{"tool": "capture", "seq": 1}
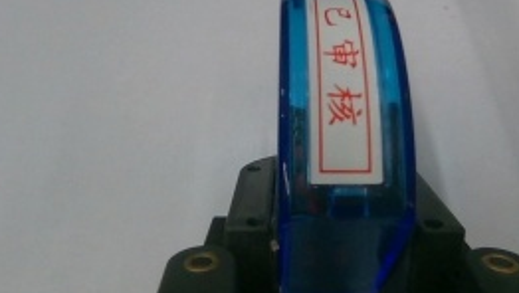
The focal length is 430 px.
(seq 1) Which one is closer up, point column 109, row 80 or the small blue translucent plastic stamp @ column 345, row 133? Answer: the small blue translucent plastic stamp @ column 345, row 133
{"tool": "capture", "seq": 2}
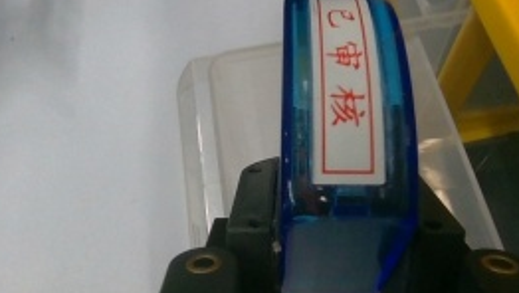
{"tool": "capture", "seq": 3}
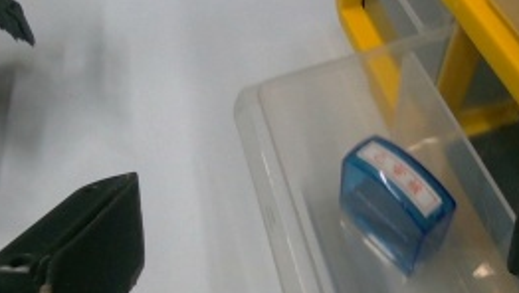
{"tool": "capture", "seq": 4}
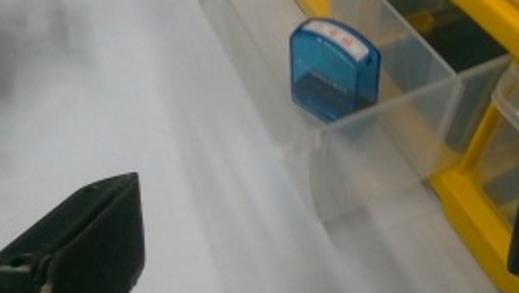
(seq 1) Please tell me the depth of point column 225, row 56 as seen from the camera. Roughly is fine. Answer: about 15 centimetres
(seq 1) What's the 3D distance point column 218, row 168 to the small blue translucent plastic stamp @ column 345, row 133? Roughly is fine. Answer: about 6 centimetres
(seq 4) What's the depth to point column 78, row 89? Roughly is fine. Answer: about 34 centimetres
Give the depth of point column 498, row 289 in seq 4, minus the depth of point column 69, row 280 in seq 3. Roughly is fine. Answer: 14 centimetres
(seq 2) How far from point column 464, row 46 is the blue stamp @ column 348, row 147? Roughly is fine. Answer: about 10 centimetres
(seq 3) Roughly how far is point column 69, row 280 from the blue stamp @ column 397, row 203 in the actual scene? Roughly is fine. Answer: about 13 centimetres
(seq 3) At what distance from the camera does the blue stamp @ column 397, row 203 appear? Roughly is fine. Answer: about 16 centimetres
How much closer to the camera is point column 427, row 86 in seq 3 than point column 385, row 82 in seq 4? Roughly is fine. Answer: 6 centimetres
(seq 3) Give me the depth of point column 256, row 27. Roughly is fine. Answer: about 35 centimetres
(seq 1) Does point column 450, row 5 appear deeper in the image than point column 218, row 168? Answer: yep
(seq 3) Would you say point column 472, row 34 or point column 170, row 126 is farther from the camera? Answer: point column 170, row 126
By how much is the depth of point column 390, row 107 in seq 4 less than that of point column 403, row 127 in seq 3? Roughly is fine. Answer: 4 centimetres
